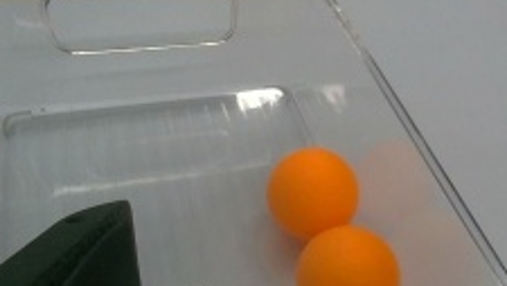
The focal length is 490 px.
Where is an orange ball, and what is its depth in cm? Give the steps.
Position in the image: (348, 273)
Edge pixels: (298, 278), (397, 278)
Apparent span = 397 - 298 = 99 px
Physical span ≈ 3.7 cm
Distance = focal length × physical span / apparent span = 490 × 3.7 / 99 = 18.3 cm
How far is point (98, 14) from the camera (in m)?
0.310
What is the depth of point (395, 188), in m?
0.259
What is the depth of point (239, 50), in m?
0.311
